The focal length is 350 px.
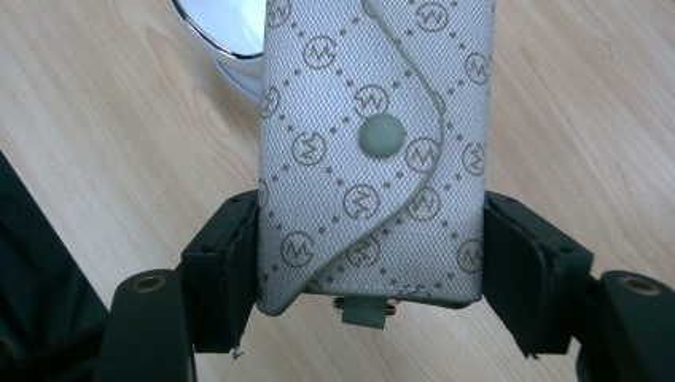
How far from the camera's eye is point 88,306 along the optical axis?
0.284m

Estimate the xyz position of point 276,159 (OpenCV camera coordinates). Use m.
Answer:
(-0.013, -0.007, 0.074)

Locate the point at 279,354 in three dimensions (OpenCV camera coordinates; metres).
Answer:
(-0.038, 0.109, 0.229)

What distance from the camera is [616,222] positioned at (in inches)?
10.17

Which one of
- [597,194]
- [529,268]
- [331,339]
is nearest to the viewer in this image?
[529,268]

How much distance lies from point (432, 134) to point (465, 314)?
20.9 cm

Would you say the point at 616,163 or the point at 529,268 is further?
the point at 616,163

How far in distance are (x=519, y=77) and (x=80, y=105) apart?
325 millimetres

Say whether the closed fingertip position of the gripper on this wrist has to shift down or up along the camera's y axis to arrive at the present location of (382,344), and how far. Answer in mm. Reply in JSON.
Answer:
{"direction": "down", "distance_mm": 99}

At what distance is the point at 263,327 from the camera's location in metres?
0.230

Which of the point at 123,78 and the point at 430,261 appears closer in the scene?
the point at 430,261

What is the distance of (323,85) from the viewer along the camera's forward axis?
2.86 inches

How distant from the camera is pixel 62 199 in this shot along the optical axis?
9.16 inches

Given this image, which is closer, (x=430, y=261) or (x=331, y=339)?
(x=430, y=261)

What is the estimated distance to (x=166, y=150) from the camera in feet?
0.794

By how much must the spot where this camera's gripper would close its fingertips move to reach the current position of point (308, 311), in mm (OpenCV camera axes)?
(-28, 75, 122)

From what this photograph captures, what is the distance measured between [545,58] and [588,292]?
0.268 metres

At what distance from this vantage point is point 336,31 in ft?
0.238

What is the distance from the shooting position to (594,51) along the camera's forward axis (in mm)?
275

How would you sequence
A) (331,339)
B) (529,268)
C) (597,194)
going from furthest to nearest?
1. (597,194)
2. (331,339)
3. (529,268)

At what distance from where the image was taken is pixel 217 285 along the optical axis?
2.56 inches

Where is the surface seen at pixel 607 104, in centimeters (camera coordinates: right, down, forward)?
(21.3, -6.8, 27.0)

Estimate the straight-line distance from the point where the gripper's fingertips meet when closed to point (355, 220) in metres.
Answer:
0.042

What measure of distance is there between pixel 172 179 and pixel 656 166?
36.3 cm

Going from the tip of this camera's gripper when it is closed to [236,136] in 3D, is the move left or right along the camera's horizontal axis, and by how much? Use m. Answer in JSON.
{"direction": "left", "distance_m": 0.080}

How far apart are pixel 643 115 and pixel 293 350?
32.0cm
